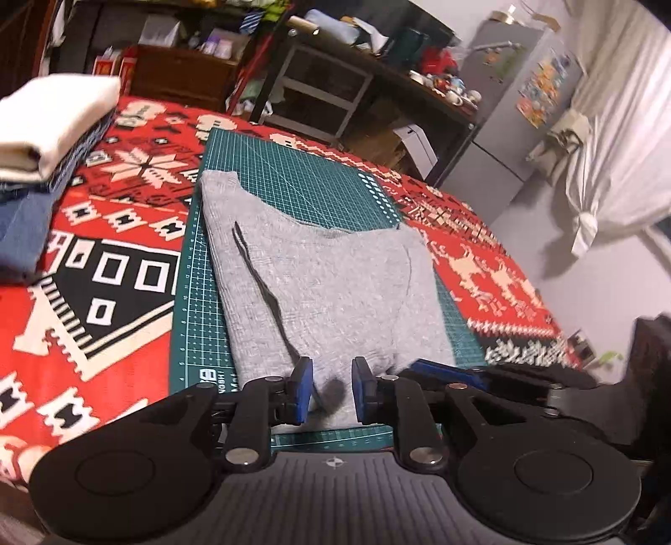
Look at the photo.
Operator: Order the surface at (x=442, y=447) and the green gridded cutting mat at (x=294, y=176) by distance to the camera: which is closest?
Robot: The surface at (x=442, y=447).
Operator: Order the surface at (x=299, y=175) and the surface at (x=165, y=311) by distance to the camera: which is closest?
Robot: The surface at (x=165, y=311).
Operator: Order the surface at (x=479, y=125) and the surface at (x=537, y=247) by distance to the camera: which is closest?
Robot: The surface at (x=479, y=125).
